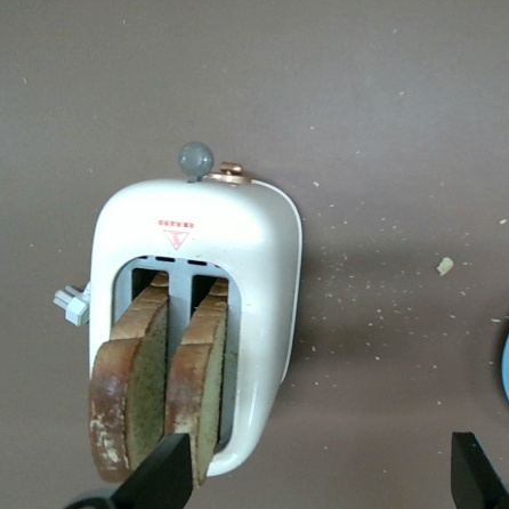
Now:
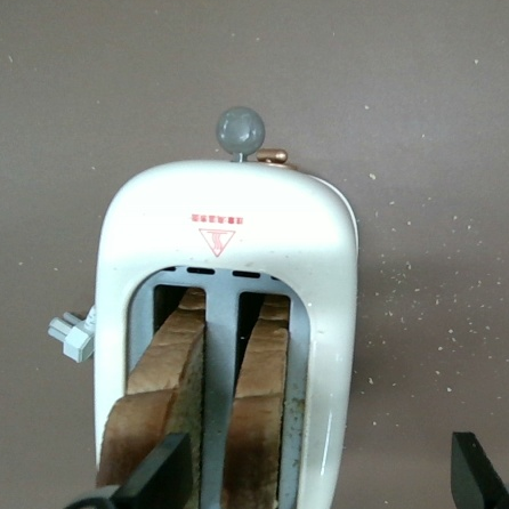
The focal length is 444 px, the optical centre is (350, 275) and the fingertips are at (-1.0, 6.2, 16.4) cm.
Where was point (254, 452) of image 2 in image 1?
[187, 376]
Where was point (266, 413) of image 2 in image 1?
[198, 353]
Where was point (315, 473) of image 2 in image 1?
[246, 406]
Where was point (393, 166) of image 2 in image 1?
[333, 175]
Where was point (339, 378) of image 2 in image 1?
[264, 339]
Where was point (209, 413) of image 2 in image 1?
[171, 360]
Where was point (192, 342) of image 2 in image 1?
[156, 309]
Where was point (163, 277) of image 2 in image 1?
[138, 263]
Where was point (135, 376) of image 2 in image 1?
[115, 328]
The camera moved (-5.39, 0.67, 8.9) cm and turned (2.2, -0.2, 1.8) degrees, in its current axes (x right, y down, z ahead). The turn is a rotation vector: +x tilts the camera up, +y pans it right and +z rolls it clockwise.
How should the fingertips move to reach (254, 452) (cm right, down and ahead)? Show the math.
In image 1: (187, 376)
Lens distortion: small
Without the rotation = (187, 376) rotated by (-2.2, 0.2, -1.8) degrees = (191, 399)
Shift in x = 191 − 254 = -63 px
Pixels from centre = 191 − 350 = -159 px
Depth = (focal length × move right − pixels from centre × move ahead) ÷ shift = (444 × (-5.39) − (-159) × 8.9) ÷ (-63) = (-2393.16 − (-1415.1)) ÷ (-63) = -978.06 ÷ (-63) = 15.5 cm
Right of the camera = (x − centre x) × depth ÷ focal length = (254 − 350) × 15.5 ÷ 444 = -3.4 cm
Down from the camera = (y − centre y) × depth ÷ focal length = (452 − 275) × 15.5 ÷ 444 = 6.2 cm
Offset = (right, down, depth) − fingertips = (-3.4, 6.2, 15.5) − (-1.0, 6.2, 16.4) = (-2.4, 0.0, -0.9) cm
Between the fingers? maybe
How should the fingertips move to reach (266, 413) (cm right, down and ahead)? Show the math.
In image 1: (198, 353)
Lens distortion: small
Without the rotation = (198, 353) rotated by (-2.2, 0.2, -1.8) degrees = (201, 375)
Shift in x = 201 − 266 = -65 px
Pixels from centre = 201 − 350 = -149 px
Depth = (focal length × move right − pixels from centre × move ahead) ÷ shift = (444 × (-5.39) − (-149) × 8.9) ÷ (-65) = (-2393.16 − (-1326.1)) ÷ (-65) = -1067.06 ÷ (-65) = 16.4 cm
Right of the camera = (x − centre x) × depth ÷ focal length = (266 − 350) × 16.4 ÷ 444 = -3.1 cm
Down from the camera = (y − centre y) × depth ÷ focal length = (413 − 275) × 16.4 ÷ 444 = 5.1 cm
Offset = (right, down, depth) − fingertips = (-3.1, 5.1, 16.4) − (-1.0, 6.2, 16.4) = (-2.1, -1.1, 0.0) cm
Between the fingers? maybe
